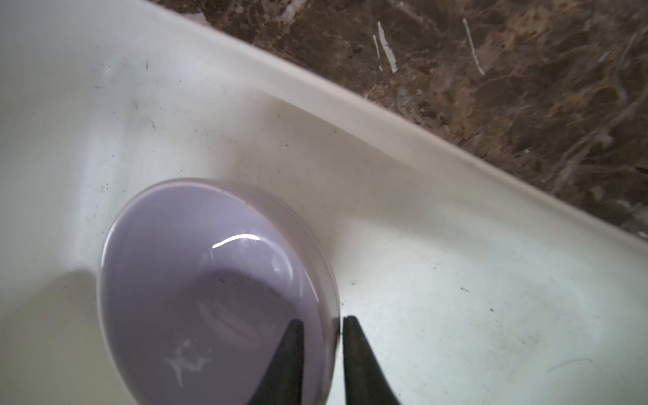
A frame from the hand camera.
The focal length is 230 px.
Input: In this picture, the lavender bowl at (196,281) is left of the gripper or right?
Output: left
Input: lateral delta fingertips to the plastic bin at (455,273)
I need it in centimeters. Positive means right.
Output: 7
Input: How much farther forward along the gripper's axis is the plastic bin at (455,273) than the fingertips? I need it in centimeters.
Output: 3
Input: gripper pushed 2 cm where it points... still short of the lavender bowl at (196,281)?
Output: yes
